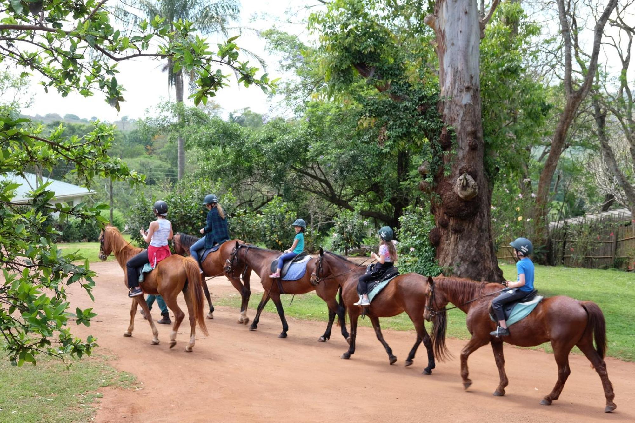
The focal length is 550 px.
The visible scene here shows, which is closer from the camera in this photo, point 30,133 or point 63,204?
point 63,204

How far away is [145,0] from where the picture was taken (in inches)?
1356

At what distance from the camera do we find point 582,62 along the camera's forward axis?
25.4 metres

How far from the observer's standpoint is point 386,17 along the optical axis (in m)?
16.5

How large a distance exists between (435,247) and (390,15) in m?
7.11

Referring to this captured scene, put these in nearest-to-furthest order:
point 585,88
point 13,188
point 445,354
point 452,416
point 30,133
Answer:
point 13,188 < point 30,133 < point 452,416 < point 445,354 < point 585,88

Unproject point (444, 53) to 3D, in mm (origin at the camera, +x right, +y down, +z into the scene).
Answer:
(3433, -4290, 14945)

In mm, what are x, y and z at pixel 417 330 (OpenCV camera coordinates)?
(1566, 1868, 8664)

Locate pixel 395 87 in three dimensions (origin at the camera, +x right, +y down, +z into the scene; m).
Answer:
(2.21, -3.54, 15.65)

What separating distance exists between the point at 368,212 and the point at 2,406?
18.9m

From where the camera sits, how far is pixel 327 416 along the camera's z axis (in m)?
6.57

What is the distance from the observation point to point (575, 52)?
25.6 metres

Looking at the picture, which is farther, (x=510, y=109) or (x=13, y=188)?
(x=510, y=109)

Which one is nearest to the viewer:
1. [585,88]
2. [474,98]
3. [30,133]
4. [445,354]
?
[30,133]

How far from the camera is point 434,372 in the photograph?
28.3ft

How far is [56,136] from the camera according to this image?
468cm

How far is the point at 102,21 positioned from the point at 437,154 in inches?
461

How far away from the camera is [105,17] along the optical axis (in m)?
4.59

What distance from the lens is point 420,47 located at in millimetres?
17281

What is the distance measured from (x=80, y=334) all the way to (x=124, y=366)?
2.12 metres

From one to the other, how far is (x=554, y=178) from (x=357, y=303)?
41.9 m

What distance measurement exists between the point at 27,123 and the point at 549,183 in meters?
23.7
